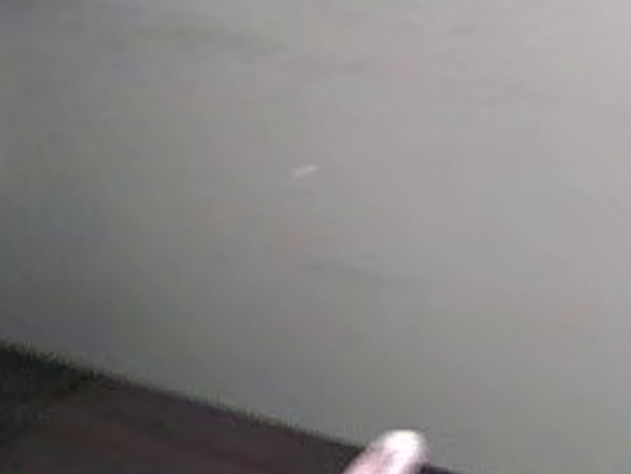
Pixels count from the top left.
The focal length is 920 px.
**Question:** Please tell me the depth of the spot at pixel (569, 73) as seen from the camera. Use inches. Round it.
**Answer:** approx. 27 in

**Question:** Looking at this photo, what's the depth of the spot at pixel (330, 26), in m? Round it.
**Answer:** approx. 0.77 m

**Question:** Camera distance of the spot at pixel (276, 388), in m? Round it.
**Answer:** approx. 0.94 m

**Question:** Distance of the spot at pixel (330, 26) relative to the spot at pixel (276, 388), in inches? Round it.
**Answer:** approx. 15 in

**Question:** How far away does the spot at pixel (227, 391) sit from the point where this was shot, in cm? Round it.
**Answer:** approx. 97 cm

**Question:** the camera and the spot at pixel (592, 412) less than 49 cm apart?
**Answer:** no

